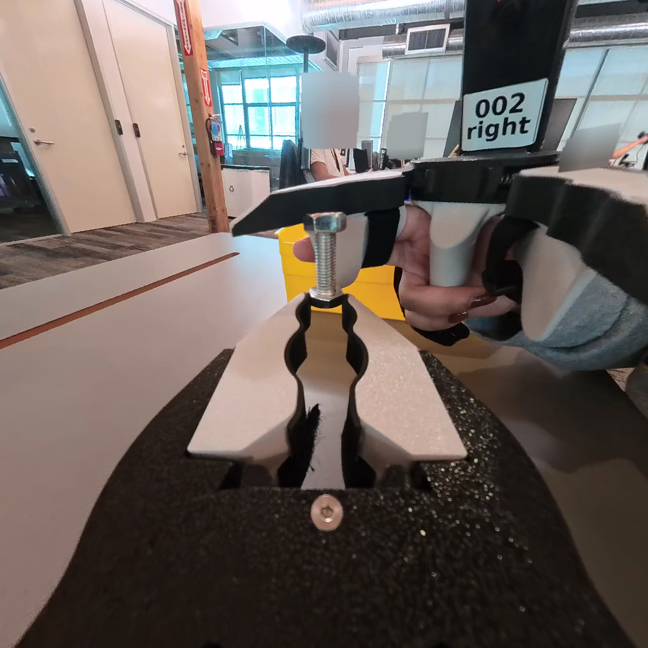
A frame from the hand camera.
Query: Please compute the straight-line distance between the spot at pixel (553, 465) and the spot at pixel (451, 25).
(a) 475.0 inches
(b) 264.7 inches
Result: (b) 264.7 inches
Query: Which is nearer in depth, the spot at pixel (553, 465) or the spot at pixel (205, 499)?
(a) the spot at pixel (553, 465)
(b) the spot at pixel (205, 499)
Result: (b) the spot at pixel (205, 499)
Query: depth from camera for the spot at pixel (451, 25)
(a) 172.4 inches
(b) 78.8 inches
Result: (a) 172.4 inches
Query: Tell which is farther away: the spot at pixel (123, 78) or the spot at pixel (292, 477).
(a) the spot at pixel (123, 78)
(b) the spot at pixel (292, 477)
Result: (a) the spot at pixel (123, 78)
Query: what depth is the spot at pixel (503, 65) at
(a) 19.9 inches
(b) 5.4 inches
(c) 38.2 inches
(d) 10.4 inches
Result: (b) 5.4 inches
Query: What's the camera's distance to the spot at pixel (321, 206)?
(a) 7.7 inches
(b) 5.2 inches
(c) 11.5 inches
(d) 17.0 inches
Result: (b) 5.2 inches
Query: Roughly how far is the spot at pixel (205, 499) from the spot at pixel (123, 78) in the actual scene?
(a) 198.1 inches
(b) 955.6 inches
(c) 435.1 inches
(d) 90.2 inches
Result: (a) 198.1 inches
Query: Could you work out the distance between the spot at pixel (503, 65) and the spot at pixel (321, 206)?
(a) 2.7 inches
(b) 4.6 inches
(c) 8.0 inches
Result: (b) 4.6 inches
